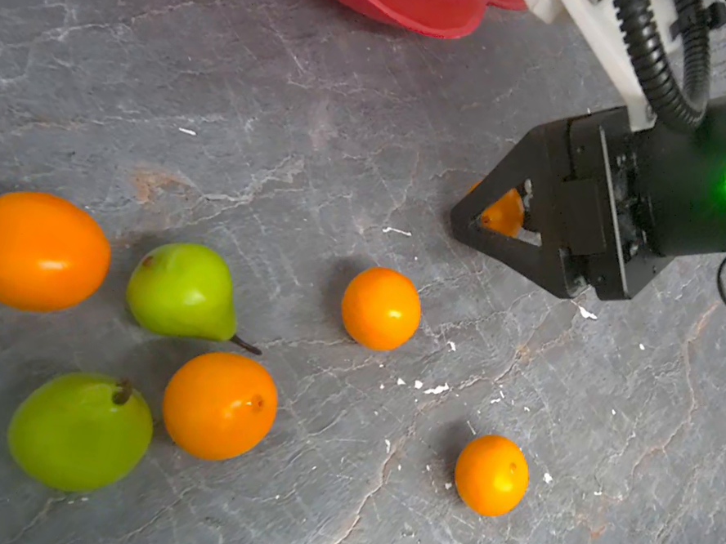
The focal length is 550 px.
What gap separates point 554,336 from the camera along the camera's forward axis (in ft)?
0.986

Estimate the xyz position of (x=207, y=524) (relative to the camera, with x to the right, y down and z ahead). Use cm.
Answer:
(-5.0, 8.1, 19.9)

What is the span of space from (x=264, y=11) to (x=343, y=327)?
13.9 cm

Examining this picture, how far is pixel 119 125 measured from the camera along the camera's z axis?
0.763ft

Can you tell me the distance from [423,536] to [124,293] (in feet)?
0.464

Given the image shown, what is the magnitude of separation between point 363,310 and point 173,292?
6.6 centimetres

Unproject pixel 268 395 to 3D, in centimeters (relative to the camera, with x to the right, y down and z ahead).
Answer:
(-2.9, 3.9, 19.3)

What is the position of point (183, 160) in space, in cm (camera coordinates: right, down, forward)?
(-6.3, -3.8, 23.8)

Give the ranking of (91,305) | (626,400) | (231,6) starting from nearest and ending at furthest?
(91,305)
(231,6)
(626,400)

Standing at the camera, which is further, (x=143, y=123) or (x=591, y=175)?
(x=143, y=123)

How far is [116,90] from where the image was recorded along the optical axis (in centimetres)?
23.6

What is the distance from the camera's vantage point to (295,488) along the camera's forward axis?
0.703 ft

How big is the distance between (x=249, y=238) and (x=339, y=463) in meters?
0.091

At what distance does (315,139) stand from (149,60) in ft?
0.214

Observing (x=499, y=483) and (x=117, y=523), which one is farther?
(x=499, y=483)

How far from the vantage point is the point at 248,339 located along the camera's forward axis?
0.226 m

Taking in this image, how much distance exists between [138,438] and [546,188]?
0.160m

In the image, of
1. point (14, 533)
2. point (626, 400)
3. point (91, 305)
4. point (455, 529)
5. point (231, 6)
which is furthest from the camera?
point (626, 400)

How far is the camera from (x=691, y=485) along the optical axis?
31.7 centimetres

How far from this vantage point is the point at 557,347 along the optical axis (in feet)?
0.980

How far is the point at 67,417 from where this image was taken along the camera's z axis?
167mm

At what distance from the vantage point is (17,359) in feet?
0.640
